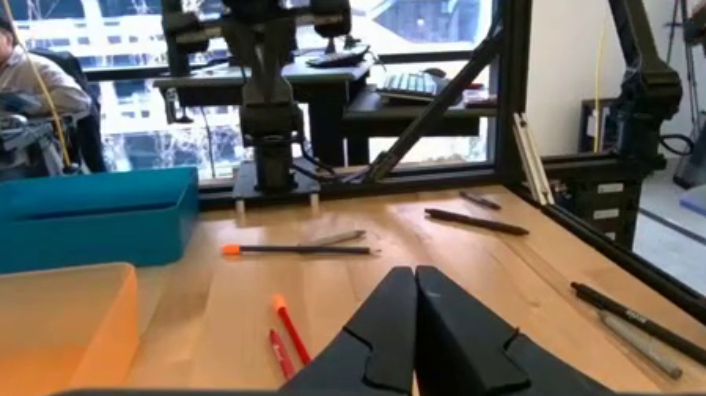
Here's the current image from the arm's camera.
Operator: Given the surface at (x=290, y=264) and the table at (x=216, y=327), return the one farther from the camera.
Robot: For the surface at (x=290, y=264) versus the table at (x=216, y=327), the deeper object is the surface at (x=290, y=264).
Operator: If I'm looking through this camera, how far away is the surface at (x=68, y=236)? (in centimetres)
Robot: The surface at (x=68, y=236) is at a depth of 55.1cm.
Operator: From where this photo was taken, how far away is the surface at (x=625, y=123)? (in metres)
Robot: The surface at (x=625, y=123) appears at a camera distance of 0.823m.
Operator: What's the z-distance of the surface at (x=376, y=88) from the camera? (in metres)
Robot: The z-distance from the camera to the surface at (x=376, y=88) is 1.316m.
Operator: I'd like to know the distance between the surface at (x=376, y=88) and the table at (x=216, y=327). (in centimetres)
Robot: The Euclidean distance from the surface at (x=376, y=88) to the table at (x=216, y=327) measures 96.9cm.
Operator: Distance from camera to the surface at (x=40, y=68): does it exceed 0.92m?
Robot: Yep.
